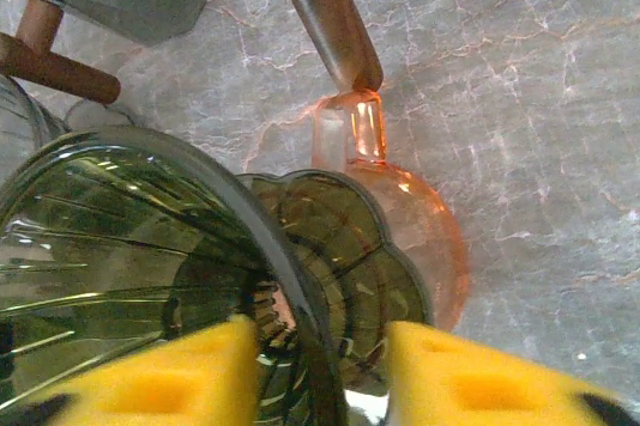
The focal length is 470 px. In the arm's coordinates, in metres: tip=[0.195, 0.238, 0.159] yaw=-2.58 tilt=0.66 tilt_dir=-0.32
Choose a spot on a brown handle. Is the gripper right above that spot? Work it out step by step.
Brown handle: at (4, 53)
Going straight down, the gripper lands at: (456, 255)
Gap right in the image ≈ -0.194 m
Gap up in the image ≈ 0.096 m
Image right, in the arm's axes = (cos(yaw), sin(yaw)) = (cos(-2.58), sin(-2.58)) = (-0.846, -0.533)
Image up, in the arm's axes = (-sin(yaw), cos(yaw)) = (0.533, -0.846)
Move = gap right * image right + gap up * image up = -0.194 * (-0.846, -0.533) + 0.096 * (0.533, -0.846) = (0.215, 0.022) m
Target = tip + move = (0.195, 0.238) + (0.215, 0.022) = (0.410, 0.260) m
Distance to move = sqrt(0.215^2 + 0.022^2) = 0.216 m
Lined up (within 0.02 m)? 0.216 >= 0.02, so no
